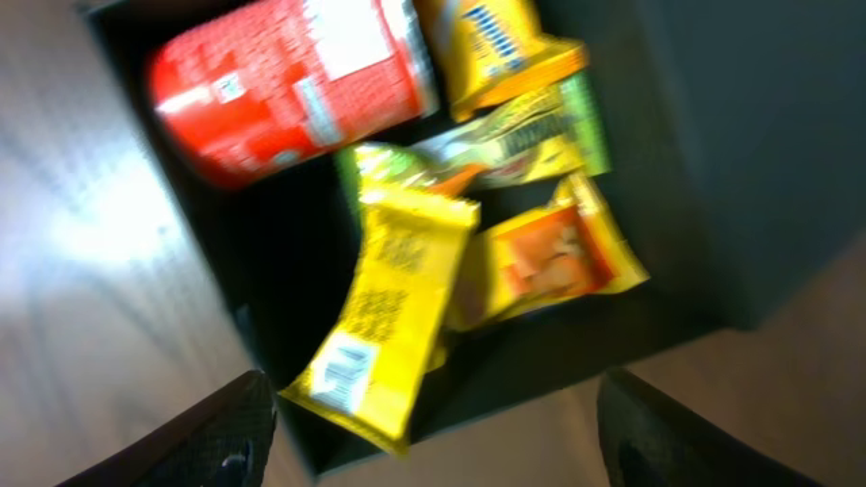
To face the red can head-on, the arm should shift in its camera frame up.
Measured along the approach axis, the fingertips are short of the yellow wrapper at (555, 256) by twelve centimetres.
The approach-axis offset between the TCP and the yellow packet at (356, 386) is six centimetres.
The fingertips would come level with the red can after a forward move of ten centimetres.
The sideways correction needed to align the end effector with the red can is five centimetres left.
